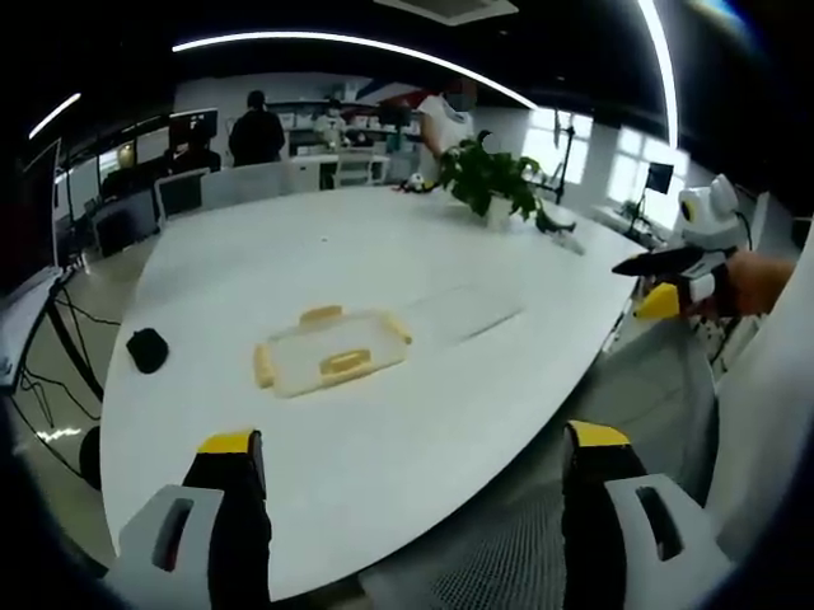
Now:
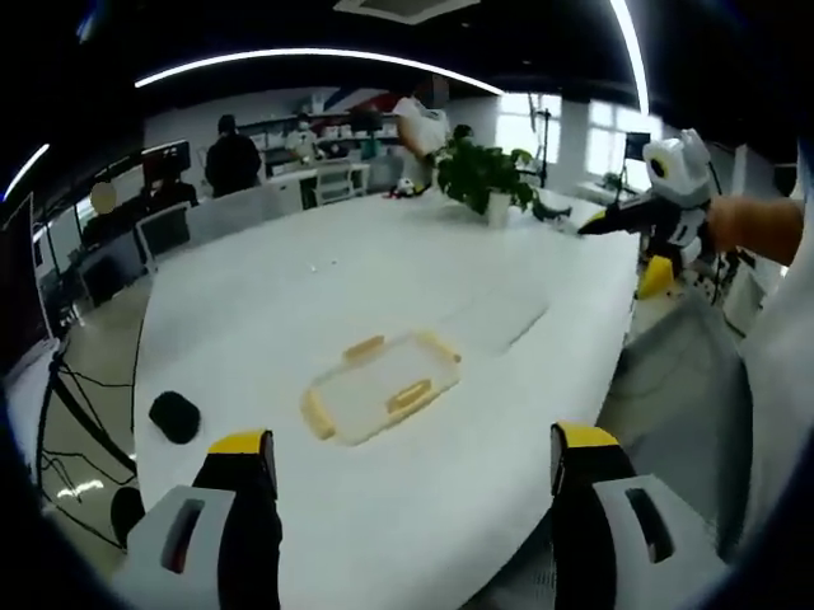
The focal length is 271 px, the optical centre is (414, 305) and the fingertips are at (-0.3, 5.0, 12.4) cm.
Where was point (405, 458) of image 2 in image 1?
[328, 418]
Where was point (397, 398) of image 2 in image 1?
[331, 361]
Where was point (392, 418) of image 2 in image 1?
[326, 380]
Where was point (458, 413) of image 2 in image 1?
[392, 389]
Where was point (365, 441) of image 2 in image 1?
[299, 396]
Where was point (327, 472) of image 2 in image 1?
[257, 417]
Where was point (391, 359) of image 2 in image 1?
[345, 329]
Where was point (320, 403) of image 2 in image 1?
[268, 357]
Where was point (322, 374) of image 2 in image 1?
[279, 332]
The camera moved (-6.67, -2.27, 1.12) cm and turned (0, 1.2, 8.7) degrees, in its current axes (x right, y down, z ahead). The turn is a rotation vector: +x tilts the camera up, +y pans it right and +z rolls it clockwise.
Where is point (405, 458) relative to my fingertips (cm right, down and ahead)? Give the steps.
Match in image 1: (328, 418)
Lens distortion: too large to triangulate
Depth by eye: about 24.3 cm
Right of the camera: about -0.9 cm
Down from the camera: about 15.5 cm
Offset = (right, down, depth) - fingertips = (-0.9, 15.5, 24.3) - (-0.3, 5.0, 12.4) = (-0.6, 10.5, 11.9) cm
Would closing now pinch that exact spot? no
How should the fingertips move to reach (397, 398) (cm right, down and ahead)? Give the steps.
Match in image 1: (331, 361)
Lens distortion: small
Without the rotation = (331, 361) rotated by (0, -1.2, -8.7) degrees = (334, 374)
Disparity in x = 334 - 397 = -63 px
Pixels from centre = 334 - 414 = -80 px
Depth = (focal length * move right - pixels from centre * move ahead) / disparity = (271 * (-6.67) - (-80) * 1.12) / (-63) = (-1807.57 - (-89.6)) / (-63) = -1717.97 / (-63) = 27.3 cm
Right of the camera: about -1.8 cm
Down from the camera: about 9.8 cm
Offset = (right, down, depth) - fingertips = (-1.8, 9.8, 27.3) - (-0.3, 5.0, 12.4) = (-1.5, 4.8, 14.9) cm
Would closing now pinch that exact spot? no
